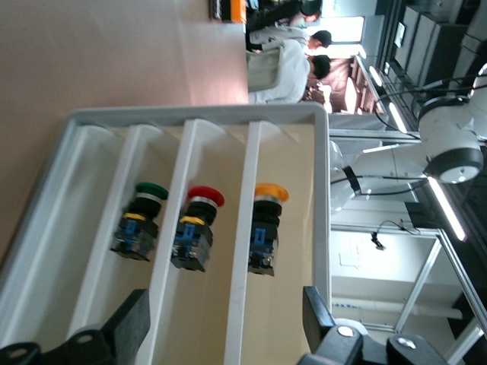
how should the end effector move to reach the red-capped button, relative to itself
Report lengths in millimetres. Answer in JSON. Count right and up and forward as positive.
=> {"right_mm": -29, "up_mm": 45, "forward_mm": 131}
